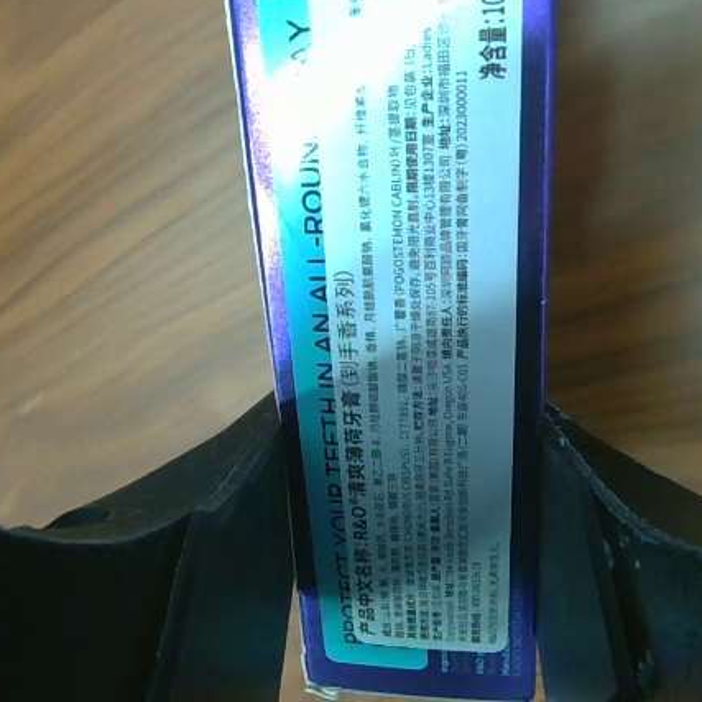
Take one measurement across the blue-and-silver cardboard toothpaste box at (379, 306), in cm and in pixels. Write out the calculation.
Physical size ≈ 4.4 cm
Endpoints: (267, 306), (543, 306)
Size in pixels = 543 − 267 = 276 px
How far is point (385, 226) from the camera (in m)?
0.099
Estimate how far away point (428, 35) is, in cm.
9.1
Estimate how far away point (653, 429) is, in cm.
14.8
